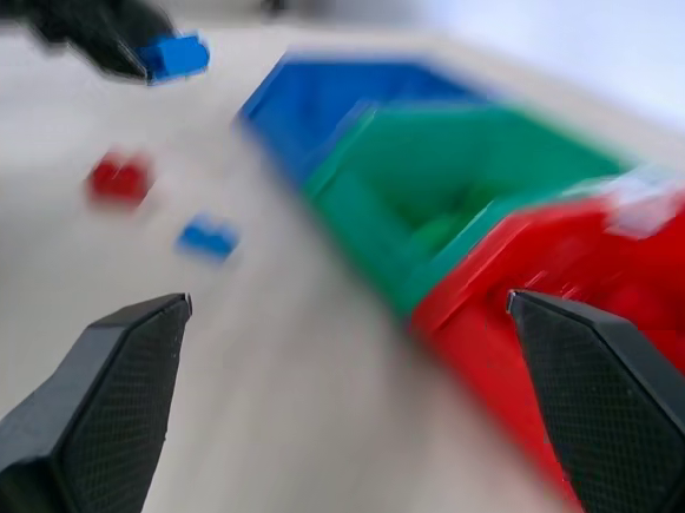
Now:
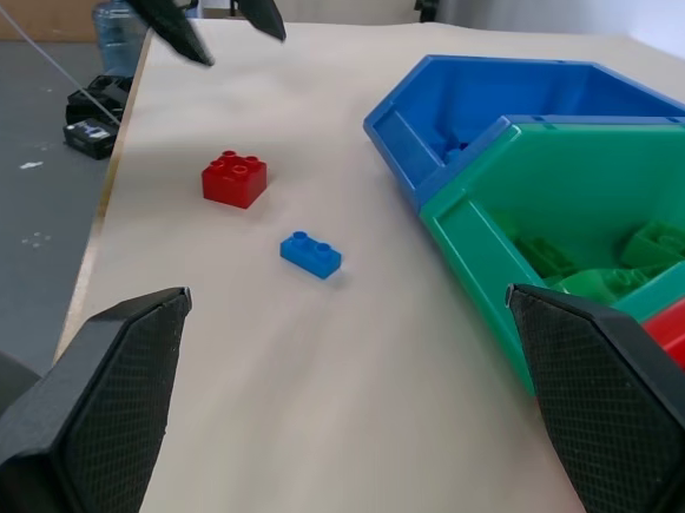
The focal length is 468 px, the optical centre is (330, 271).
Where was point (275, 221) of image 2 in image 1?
[169, 213]
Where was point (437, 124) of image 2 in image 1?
[302, 116]
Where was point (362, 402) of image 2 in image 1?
[280, 349]
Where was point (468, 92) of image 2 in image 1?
[324, 86]
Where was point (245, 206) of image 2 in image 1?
[137, 202]
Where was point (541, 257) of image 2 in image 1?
[401, 218]
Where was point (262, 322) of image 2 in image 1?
hidden
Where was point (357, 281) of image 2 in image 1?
[256, 255]
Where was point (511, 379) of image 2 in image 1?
[391, 312]
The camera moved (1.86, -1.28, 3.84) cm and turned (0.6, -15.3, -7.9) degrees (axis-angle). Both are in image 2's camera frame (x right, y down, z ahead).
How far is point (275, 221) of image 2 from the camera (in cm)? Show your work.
In image 1: (169, 213)
Lens distortion: small
Without the rotation = (169, 213) rotated by (-0.6, 15.3, 7.9) degrees = (308, 209)
Parallax in x = 308 - 275 = 33 px
Pixels from centre = 308 - 330 = -22 px
Depth = (focal length * move right - pixels from centre * move ahead) / parallax = (468 * 1.86 - (-22) * 3.84) / 33 = (870.48 - (-84.48)) / 33 = 954.96 / 33 = 28.9 cm
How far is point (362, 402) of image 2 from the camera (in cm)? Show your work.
In image 1: (280, 349)
Lens distortion: small
Without the rotation = (280, 349) rotated by (-0.6, 15.3, 7.9) degrees = (395, 355)
Parallax in y = 355 - 402 = -47 px
Pixels from centre = 355 - 271 = 84 px
Depth = (focal length * move down - pixels from centre * move ahead) / parallax = (468 * (-1.28) - 84 * 3.84) / (-47) = (-599.04 - 322.56) / (-47) = -921.6 / (-47) = 19.6 cm
